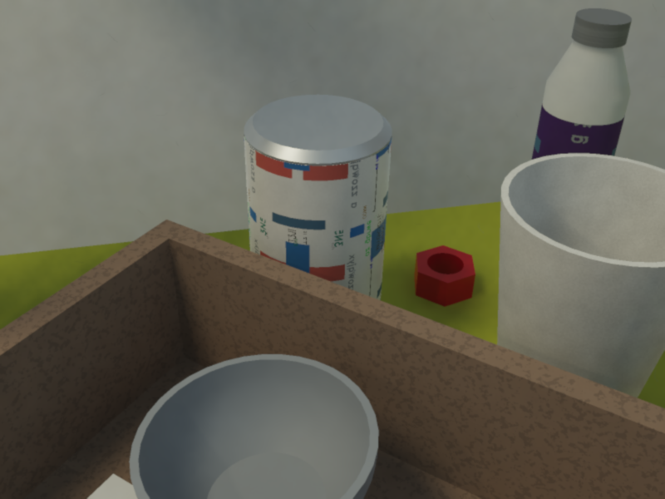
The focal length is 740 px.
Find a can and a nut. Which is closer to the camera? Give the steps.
Can: at (320, 187), depth ≈ 31.0 cm
Nut: at (443, 284), depth ≈ 40.9 cm
Comparison: 31.0 < 40.9
Answer: can
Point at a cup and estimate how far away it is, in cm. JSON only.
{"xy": [577, 289], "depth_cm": 27.9}
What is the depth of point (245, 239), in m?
0.469
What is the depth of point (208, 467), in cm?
28.5
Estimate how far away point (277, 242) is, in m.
0.332
